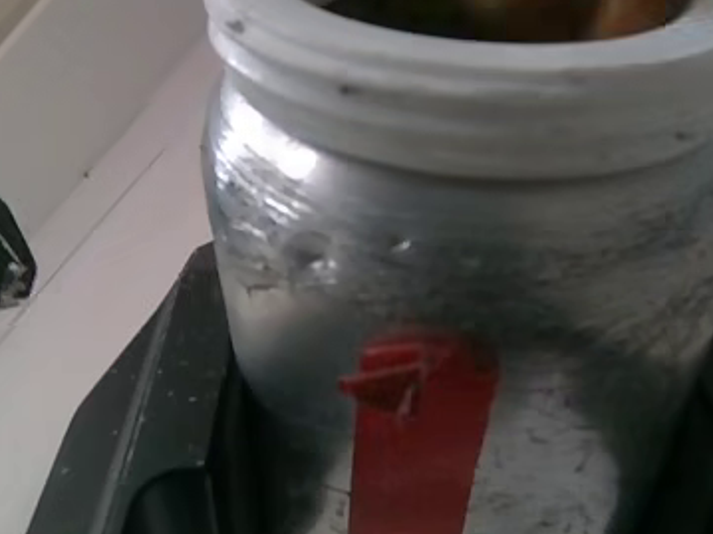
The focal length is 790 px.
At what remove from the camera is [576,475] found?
6.4 centimetres

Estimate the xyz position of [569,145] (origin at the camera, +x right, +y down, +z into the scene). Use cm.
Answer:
(1.4, -0.8, 5.1)

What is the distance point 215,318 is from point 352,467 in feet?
0.061

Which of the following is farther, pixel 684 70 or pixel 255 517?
pixel 255 517

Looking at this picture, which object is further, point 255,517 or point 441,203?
point 255,517

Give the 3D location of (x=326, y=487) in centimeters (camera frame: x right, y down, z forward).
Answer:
(-0.2, 1.8, 6.6)

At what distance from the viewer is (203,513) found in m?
0.062

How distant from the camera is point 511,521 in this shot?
6.6 centimetres

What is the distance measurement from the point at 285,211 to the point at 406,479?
0.077 feet

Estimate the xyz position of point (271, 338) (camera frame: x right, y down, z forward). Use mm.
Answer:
(-7, 6, 62)

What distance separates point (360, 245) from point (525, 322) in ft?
0.042

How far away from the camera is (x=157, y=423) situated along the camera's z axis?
0.063 m

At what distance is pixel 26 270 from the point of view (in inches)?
5.01

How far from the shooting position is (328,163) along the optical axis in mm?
54

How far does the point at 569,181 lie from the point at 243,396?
0.033 metres

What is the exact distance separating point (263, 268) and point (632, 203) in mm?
27

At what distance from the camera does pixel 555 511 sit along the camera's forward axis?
0.066m

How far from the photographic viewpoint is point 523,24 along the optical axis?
0.066m

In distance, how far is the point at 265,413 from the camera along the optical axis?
0.067 metres
